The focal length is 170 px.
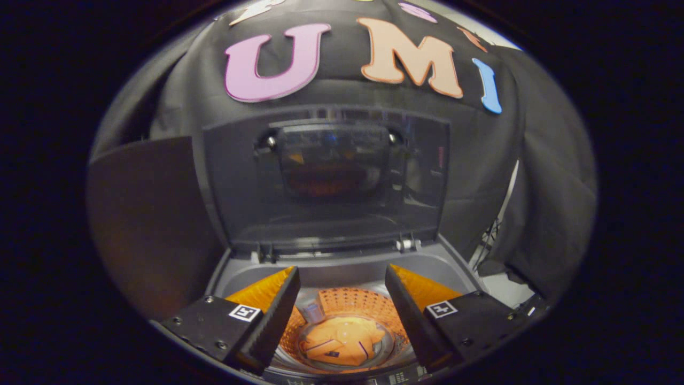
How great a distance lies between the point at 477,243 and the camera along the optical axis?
0.724 meters

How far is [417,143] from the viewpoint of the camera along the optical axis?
0.225 meters

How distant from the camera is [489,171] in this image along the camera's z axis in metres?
0.506

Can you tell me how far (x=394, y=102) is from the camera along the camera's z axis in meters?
0.366

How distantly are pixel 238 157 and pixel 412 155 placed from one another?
24.1 centimetres

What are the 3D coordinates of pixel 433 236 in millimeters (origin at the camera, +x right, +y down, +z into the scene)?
(137, 66, 248)

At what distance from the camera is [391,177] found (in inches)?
9.34

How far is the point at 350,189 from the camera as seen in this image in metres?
0.235

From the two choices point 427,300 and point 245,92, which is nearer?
point 427,300

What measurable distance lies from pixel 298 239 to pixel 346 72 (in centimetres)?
42.5

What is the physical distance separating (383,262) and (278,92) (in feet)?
1.483

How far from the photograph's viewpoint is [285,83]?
0.307 metres

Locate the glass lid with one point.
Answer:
(326, 176)

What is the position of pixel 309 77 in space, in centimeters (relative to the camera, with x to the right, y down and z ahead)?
(-8.6, -32.7, 30.8)

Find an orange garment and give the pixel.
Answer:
[342, 345]

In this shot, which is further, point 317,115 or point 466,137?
point 466,137

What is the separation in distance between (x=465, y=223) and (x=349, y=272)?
0.652 metres

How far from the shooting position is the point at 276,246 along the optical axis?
0.772 ft

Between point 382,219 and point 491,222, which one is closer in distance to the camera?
point 382,219

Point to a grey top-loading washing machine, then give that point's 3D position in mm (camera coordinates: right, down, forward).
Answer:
[342, 267], at (-5, 102, 213)

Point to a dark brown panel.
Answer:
(144, 214)
